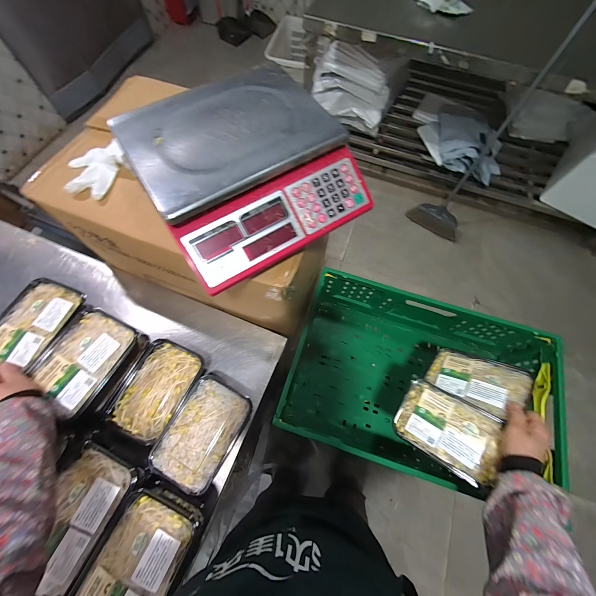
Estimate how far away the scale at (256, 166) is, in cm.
41.2
